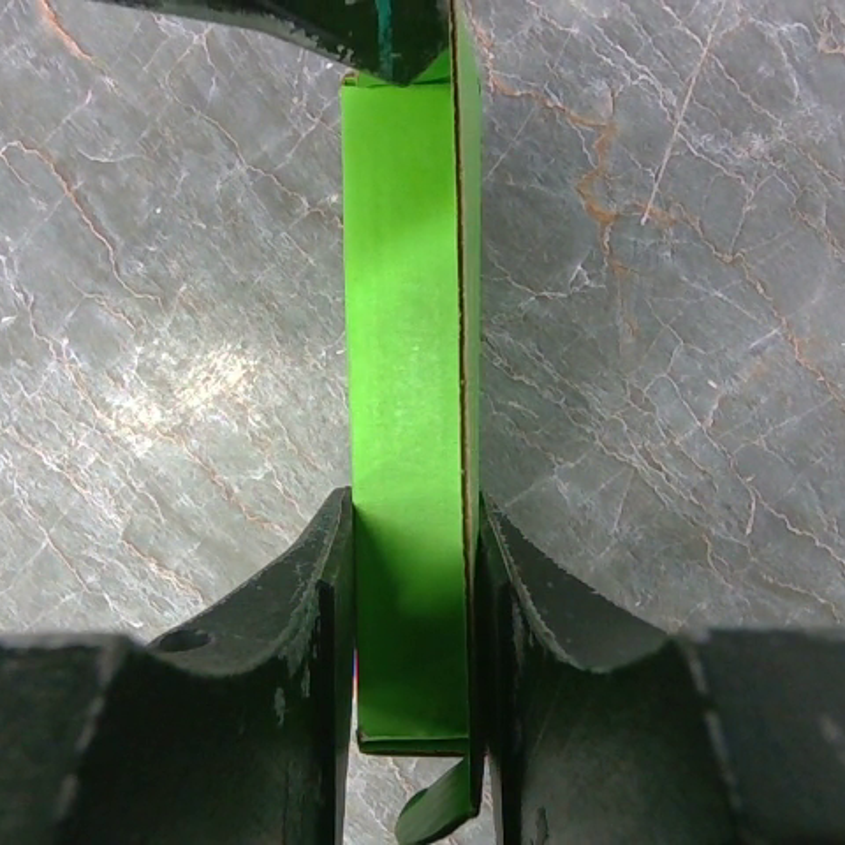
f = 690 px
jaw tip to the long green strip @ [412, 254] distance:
5.5 cm
